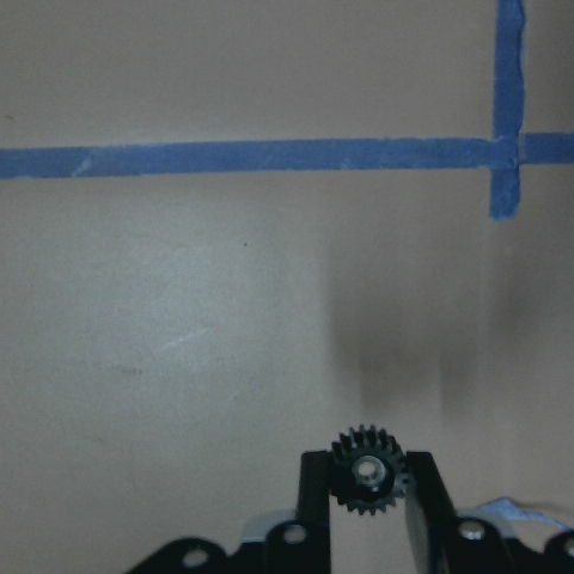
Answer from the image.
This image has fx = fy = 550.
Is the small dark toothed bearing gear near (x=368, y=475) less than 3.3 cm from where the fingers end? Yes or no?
yes
